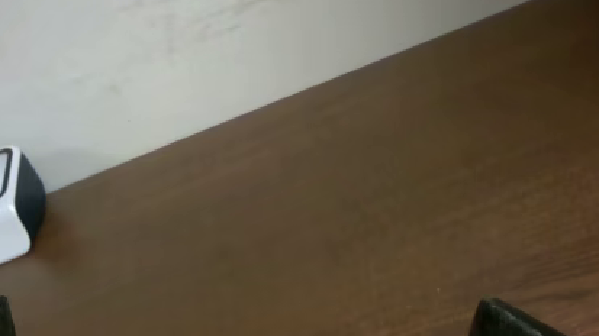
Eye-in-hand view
Now determine: the spot at pixel (147, 129) or the spot at pixel (396, 120), which is farther from the camera?
the spot at pixel (147, 129)
What's the spatial distance between the spot at pixel (28, 67) and the spot at pixel (588, 236)?
approx. 57.8 centimetres
Tell me the distance from the viewpoint to the spot at pixel (409, 199).
approx. 39.7 centimetres
Where along the depth axis is the spot at pixel (588, 236), counting from the camera?
approx. 31.9 centimetres
What's farther from the viewpoint: the spot at pixel (492, 202) or the spot at pixel (28, 67)?
the spot at pixel (28, 67)
What distance is the spot at pixel (255, 48) from the camera at?
approx. 60.3 centimetres
Estimate the real-world distance between the spot at pixel (255, 48) and the spot at pixel (396, 120).
approx. 21.2 centimetres
